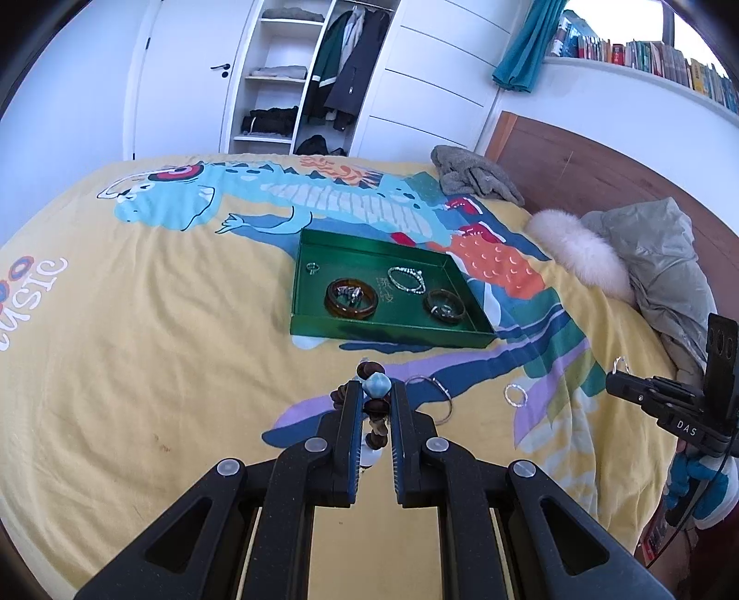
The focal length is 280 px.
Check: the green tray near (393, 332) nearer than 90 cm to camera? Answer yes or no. Yes
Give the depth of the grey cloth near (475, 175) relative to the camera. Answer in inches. 32.6 in
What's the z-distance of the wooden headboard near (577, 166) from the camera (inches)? 30.7 in
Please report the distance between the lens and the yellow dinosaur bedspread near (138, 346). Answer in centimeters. 24.9 cm
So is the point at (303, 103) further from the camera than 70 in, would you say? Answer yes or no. No
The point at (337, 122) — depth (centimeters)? 147.1 cm
